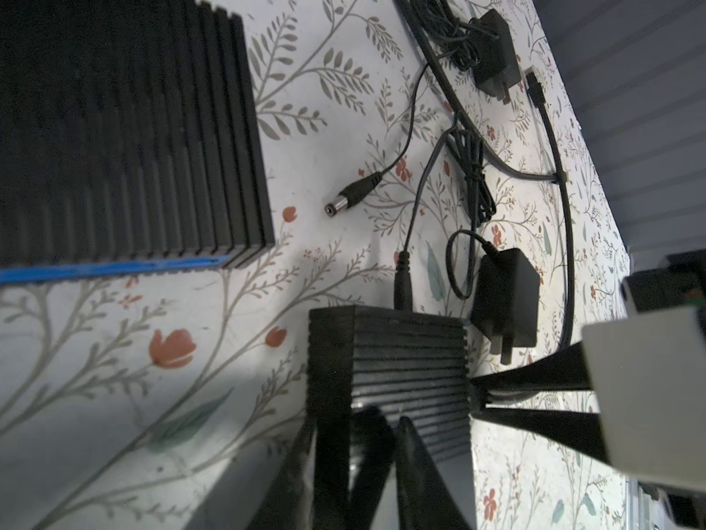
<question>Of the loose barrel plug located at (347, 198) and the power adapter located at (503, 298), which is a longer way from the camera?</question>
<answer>the power adapter</answer>
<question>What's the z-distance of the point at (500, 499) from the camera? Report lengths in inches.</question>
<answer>about 7 inches</answer>
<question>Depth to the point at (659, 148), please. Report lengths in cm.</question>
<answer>about 48 centimetres</answer>
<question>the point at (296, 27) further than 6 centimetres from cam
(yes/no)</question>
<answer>yes</answer>
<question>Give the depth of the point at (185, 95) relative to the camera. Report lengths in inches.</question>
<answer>about 3 inches</answer>
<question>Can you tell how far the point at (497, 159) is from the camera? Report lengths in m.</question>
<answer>about 0.25 metres</answer>
